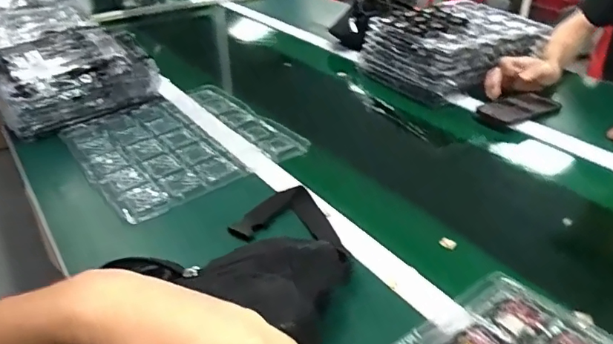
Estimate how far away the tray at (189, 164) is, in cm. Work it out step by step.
Opposite edges: (59, 135), (309, 145)
Real size ~ 43.4 cm
Apparent size = sqrt((309 - 59)**2 + (145 - 135)**2) = 250 px
Focal length ~ 520 px
Distance from the camera = focal length * real size / apparent size = 520 * 43.4 / 250 = 90.3 cm
